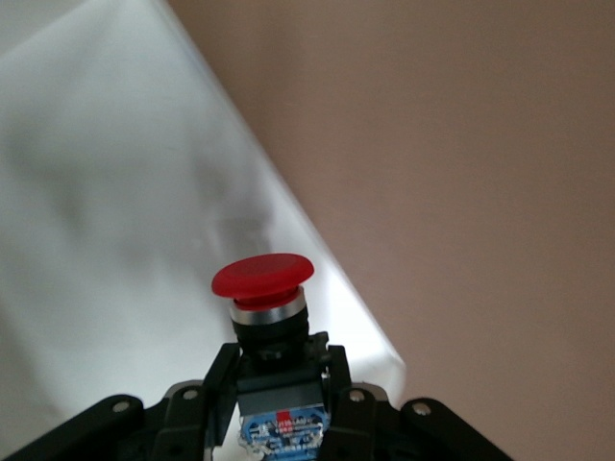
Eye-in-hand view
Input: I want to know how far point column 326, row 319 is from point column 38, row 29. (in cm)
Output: Around 22.6 cm.
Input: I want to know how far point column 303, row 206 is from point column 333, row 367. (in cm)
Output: Around 11.8 cm.
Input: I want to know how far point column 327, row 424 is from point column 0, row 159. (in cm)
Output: Around 20.9 cm.
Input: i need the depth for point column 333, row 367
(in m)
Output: About 0.137 m.
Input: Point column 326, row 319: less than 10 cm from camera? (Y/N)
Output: N.
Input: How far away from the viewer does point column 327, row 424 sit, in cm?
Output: I'd estimate 14.0 cm.
